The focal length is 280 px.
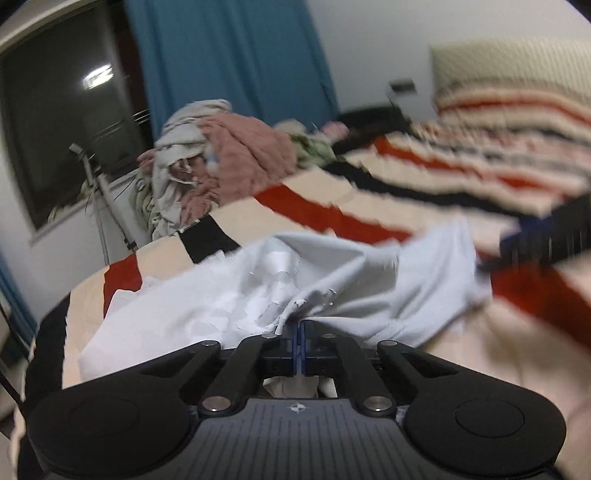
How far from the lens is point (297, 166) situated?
1.36m

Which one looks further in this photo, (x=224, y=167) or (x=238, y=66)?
(x=238, y=66)

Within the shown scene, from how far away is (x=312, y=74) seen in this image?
1.81 metres

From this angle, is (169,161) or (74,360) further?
(169,161)

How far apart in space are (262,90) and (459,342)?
191.3cm

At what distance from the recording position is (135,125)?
1382mm

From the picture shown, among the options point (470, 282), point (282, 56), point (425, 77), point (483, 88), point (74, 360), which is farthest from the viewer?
point (282, 56)

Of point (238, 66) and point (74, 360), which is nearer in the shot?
point (74, 360)

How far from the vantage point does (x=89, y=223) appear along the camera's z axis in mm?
1274

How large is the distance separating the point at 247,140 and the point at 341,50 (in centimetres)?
127.5

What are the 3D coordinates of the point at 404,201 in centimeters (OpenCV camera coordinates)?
(20.9, -10.9, 50.6)

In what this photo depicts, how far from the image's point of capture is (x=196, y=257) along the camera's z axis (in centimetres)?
48.3

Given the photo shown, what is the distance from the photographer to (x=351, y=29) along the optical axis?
1450mm

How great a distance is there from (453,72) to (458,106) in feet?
0.84

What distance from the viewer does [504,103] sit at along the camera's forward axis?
82.7 cm

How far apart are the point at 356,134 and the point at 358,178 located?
2.691 ft

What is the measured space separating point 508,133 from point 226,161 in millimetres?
1199

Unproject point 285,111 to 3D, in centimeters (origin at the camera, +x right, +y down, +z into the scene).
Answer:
(-8.5, -104.2, 178.8)

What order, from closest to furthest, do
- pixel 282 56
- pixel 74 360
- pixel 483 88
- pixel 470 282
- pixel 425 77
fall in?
pixel 470 282
pixel 74 360
pixel 483 88
pixel 425 77
pixel 282 56

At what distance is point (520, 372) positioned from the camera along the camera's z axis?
0.511 ft

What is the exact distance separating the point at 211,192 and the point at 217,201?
45 millimetres

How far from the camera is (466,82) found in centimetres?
100.6

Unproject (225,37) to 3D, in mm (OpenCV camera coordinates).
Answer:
(-474, -1461, 1363)
